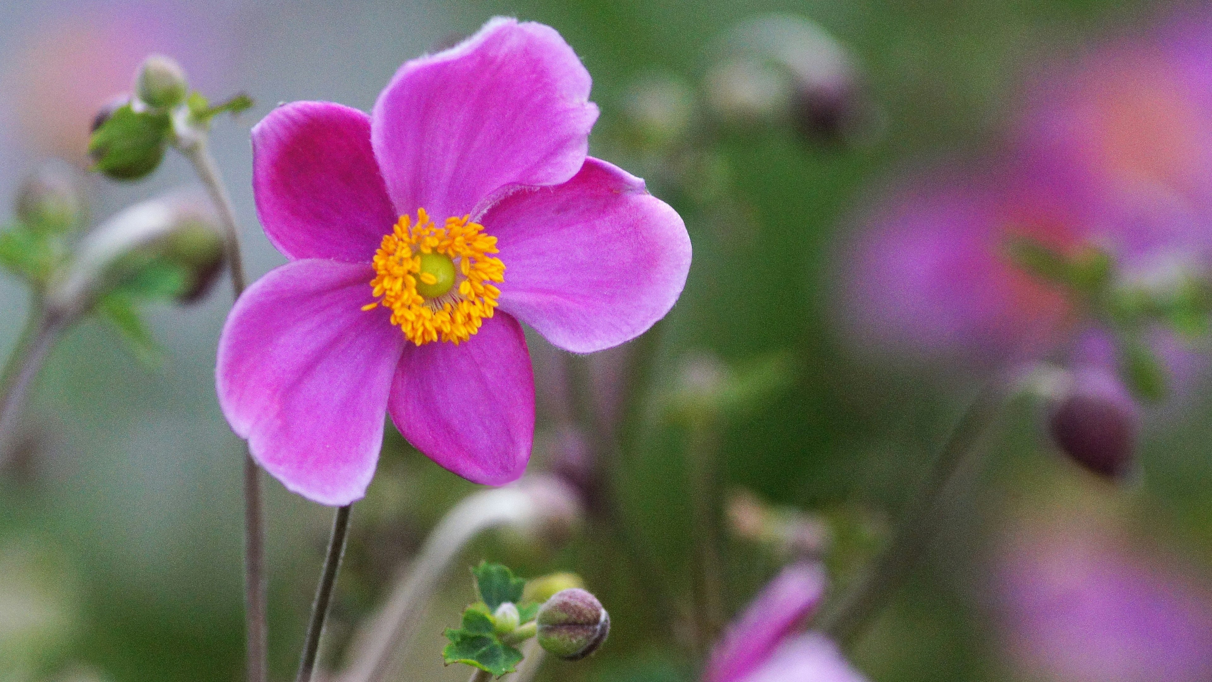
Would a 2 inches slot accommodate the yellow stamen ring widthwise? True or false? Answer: true
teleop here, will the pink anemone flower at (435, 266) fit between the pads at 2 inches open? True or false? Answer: false
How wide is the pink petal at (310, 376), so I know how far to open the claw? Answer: Around 0.8 inches across.
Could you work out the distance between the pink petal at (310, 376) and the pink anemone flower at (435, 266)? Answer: About 0.9 inches apart.
